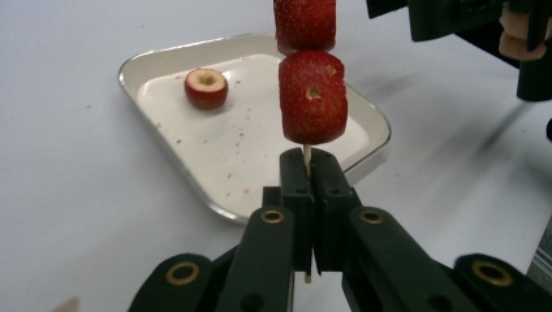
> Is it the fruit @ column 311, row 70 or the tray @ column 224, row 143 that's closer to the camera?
fruit
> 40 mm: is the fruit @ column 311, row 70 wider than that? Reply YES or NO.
NO
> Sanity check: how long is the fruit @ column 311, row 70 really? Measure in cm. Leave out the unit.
2.8
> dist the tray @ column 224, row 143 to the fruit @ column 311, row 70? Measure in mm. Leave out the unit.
109
